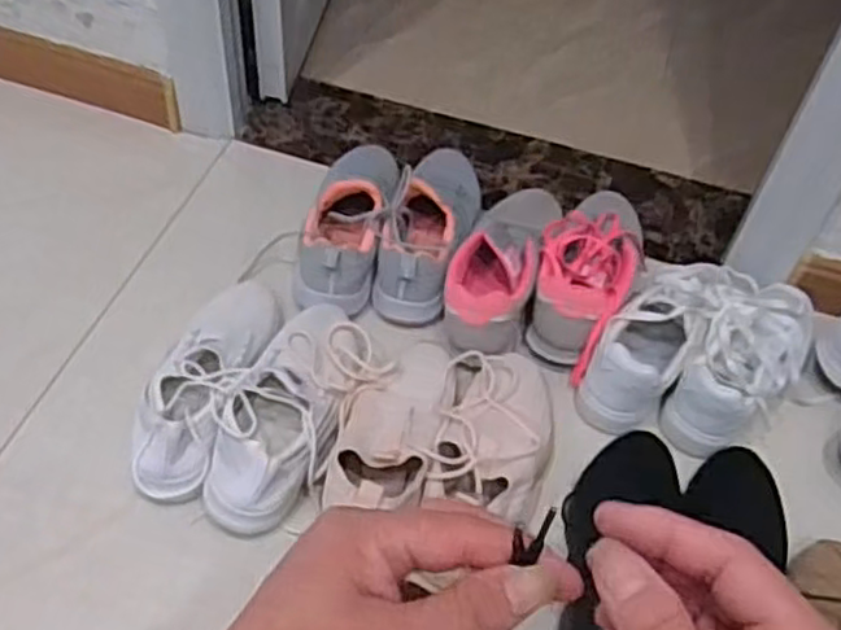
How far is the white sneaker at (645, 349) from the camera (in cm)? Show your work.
Opposite edges: (692, 264), (602, 432)
Physical size parallel to the image plane: about 19.3 cm
Size in the image = sqrt((692 - 602)^2 + (432 - 264)^2) = 191 px
Focal length: about 880 px
Distance from the camera = focal length * physical size / size in the image = 880 * 19.3 / 191 = 88.9 cm
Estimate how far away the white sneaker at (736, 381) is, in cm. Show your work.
Opposite edges: (788, 284), (695, 456)
Physical size parallel to the image plane: about 19.5 cm
Size in the image = sqrt((788 - 695)^2 + (456 - 284)^2) = 196 px
Distance from the camera = focal length * physical size / size in the image = 880 * 19.5 / 196 = 87.6 cm
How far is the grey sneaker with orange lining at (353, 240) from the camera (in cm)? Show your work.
Opposite edges: (366, 144), (324, 304)
Physical size parallel to the image plane: about 18.2 cm
Size in the image = sqrt((366 - 324)^2 + (304 - 144)^2) = 165 px
Distance from the camera = focal length * physical size / size in the image = 880 * 18.2 / 165 = 97.1 cm
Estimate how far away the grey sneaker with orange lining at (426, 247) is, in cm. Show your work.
Opposite edges: (457, 149), (392, 322)
Physical size parallel to the image plane: about 20.3 cm
Size in the image = sqrt((457 - 392)^2 + (322 - 149)^2) = 185 px
Distance from the camera = focal length * physical size / size in the image = 880 * 20.3 / 185 = 96.6 cm
